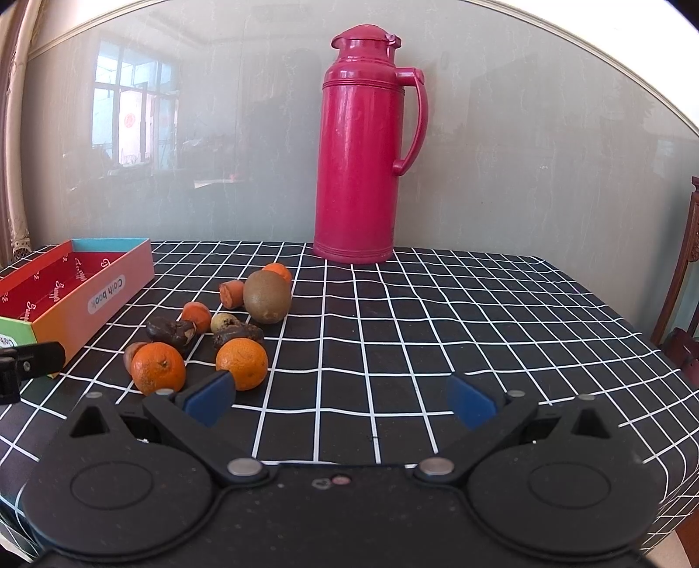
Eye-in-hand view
Question: Estimate how far the point at column 497, row 380 lies from the point at column 500, row 105 in the physical scene. (in centimetres)
Answer: 52.9 centimeters

Question: At what distance from the camera does the point at column 347, row 113 appear? (in centimetres)
Answer: 41.2 centimeters

Question: What's the length of the vector from the point at column 347, row 113 to the point at column 221, row 80? (in centimetres)
Answer: 27.1 centimeters

Question: For this image, determine the depth of the point at column 500, row 105. (in centimetres)
Answer: 49.3 centimeters

Question: Which one is more distant from the lens: the point at column 221, row 80 or the point at column 497, row 380?
Answer: the point at column 221, row 80

Question: Estimate the camera's range to the point at column 256, row 328. (in centimetres)
Answer: 25.9 centimeters

